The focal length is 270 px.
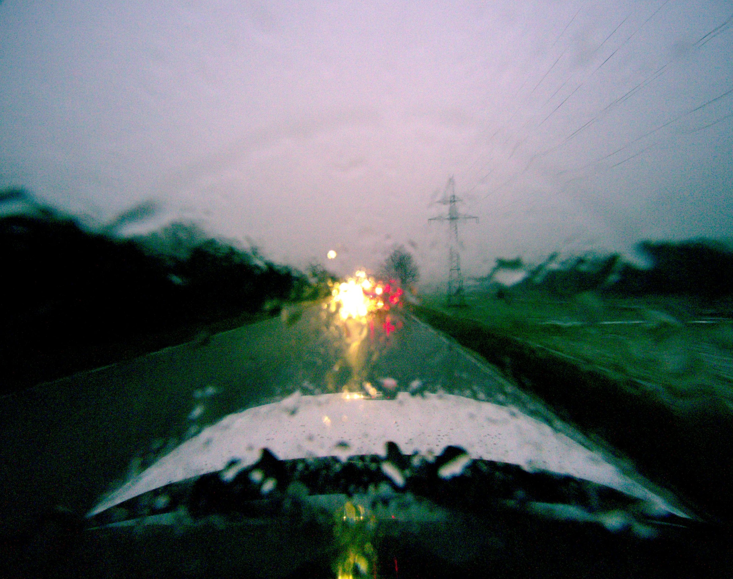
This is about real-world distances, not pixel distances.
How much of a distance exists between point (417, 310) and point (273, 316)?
8.93 metres

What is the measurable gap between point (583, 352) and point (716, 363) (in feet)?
20.3

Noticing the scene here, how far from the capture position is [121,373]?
17.0ft

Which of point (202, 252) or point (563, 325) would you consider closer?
point (202, 252)

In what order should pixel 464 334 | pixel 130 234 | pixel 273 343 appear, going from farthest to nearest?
1. pixel 130 234
2. pixel 464 334
3. pixel 273 343

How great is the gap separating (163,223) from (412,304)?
59.8 feet

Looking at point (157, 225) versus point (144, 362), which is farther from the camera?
point (157, 225)

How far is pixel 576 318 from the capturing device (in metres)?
38.5

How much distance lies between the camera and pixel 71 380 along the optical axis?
16.1 feet

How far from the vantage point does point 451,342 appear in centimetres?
765

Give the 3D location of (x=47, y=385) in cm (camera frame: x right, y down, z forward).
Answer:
(-550, 163, 465)

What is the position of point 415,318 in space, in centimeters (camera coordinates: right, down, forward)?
(229, 154, 1416)

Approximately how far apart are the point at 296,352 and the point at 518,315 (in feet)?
147

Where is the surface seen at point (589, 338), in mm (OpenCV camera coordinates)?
(18381, 4230, 23115)

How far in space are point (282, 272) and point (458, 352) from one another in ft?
89.8

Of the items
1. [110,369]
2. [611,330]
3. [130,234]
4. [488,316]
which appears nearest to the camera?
[110,369]

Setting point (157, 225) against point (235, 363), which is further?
point (157, 225)

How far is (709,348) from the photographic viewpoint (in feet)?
64.9

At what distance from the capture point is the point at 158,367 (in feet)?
18.4

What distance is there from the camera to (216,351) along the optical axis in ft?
22.7

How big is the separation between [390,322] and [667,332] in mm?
28325

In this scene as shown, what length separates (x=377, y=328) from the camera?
1884 cm

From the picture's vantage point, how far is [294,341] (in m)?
8.36
